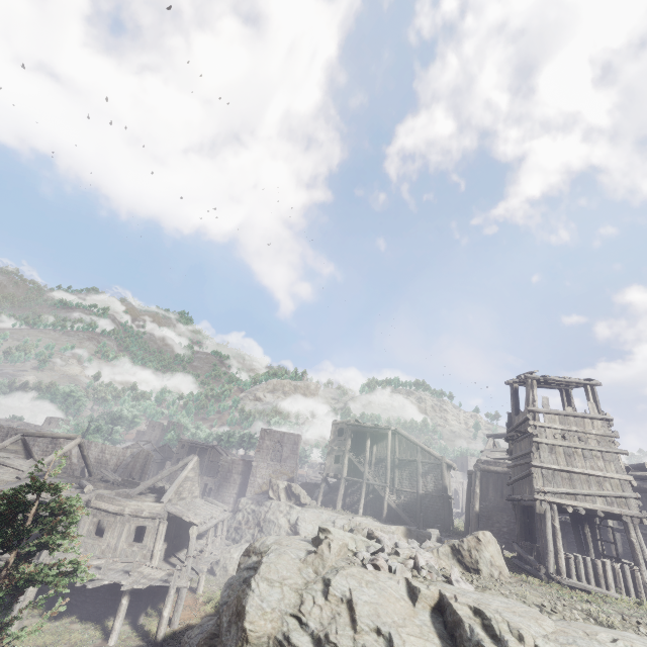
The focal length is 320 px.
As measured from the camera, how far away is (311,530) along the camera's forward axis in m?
27.1

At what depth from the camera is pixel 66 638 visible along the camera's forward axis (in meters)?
15.3

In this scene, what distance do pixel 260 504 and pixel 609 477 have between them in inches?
1097

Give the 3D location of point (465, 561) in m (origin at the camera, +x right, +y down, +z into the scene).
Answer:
(5.20, 8.72, 11.85)

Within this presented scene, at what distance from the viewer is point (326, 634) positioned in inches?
296

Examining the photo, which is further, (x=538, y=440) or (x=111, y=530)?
(x=111, y=530)

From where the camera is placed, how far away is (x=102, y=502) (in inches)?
794

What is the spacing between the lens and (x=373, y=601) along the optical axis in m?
8.16

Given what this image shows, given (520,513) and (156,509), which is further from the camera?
(156,509)

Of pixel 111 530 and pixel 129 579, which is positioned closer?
pixel 129 579

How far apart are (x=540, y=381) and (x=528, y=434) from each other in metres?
3.28

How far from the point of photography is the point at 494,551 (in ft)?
39.9

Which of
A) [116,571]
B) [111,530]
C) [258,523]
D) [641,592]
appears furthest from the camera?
[258,523]

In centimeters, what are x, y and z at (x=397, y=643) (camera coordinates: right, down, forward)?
(165, 709, 716)

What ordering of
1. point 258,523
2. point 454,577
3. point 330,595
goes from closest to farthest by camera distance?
point 330,595, point 454,577, point 258,523

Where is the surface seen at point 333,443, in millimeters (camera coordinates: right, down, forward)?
(1071, 13354, 36062)

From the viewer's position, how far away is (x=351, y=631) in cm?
753

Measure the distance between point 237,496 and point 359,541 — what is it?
39018 mm

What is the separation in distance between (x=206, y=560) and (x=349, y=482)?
16.7 m

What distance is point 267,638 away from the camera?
7793 mm

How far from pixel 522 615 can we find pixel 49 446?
145ft

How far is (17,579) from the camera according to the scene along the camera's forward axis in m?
9.94

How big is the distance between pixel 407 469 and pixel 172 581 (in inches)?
922
